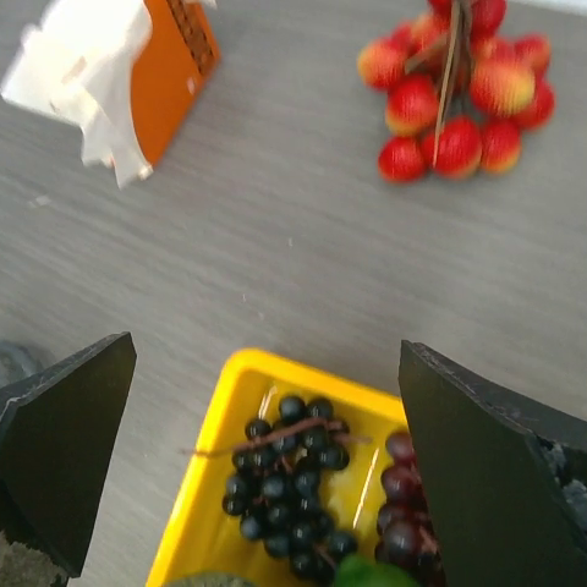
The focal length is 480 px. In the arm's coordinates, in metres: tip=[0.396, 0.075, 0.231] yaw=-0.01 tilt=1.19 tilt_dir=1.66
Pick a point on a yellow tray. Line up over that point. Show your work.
Yellow tray: pixel (201, 541)
Going straight down, the gripper lands at: (325, 397)
Gap right in the picture ≈ -0.086 m
Gap up in the picture ≈ -0.088 m
Picture right, in the arm's axes = (cos(yaw), sin(yaw)) = (cos(-0.01), sin(-0.01)) = (1.000, -0.010)
Picture up, in the arm's axes = (-sin(yaw), cos(yaw)) = (0.010, 1.000)
Move = gap right × picture right + gap up × picture up = -0.086 × (1.000, -0.010) + (-0.088) × (0.010, 1.000) = (-0.087, -0.087) m
Goal = tip + move = (0.396, 0.075) + (-0.087, -0.087) = (0.309, -0.012) m
Distance to move = √((-0.087)² + (-0.087)²) = 0.123 m
Lined up to begin with (within 0.02 m)? 0.123 ≥ 0.02, so no
